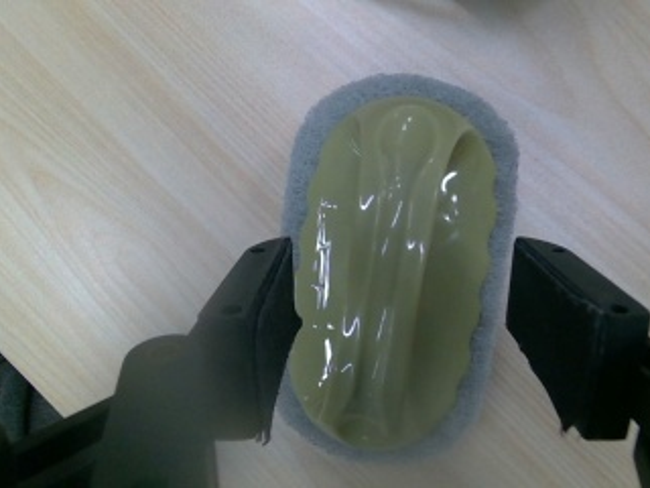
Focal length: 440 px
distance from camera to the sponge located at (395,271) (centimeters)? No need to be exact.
12cm.
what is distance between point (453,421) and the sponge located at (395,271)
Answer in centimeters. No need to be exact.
7cm.
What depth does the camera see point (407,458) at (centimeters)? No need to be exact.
16cm.
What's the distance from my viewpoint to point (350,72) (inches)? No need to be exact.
7in.
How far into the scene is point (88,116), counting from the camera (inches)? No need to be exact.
8in.
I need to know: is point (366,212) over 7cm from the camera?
Yes.
